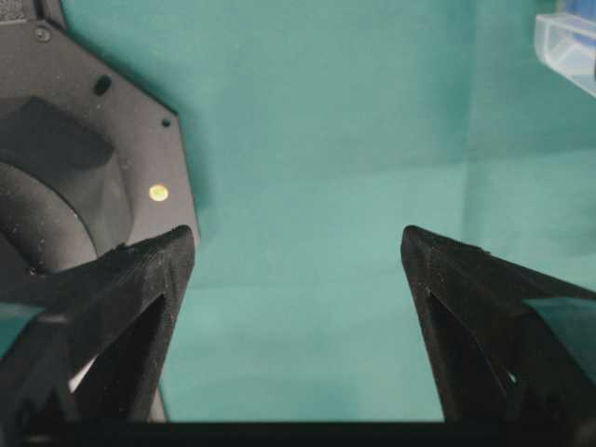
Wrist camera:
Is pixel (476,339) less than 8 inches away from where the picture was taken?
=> Yes.
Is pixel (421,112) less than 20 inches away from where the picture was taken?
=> Yes.
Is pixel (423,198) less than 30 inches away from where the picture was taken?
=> Yes.
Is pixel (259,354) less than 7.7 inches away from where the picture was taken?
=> No.
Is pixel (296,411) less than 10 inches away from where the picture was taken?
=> No.
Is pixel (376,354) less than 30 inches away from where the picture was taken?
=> Yes.
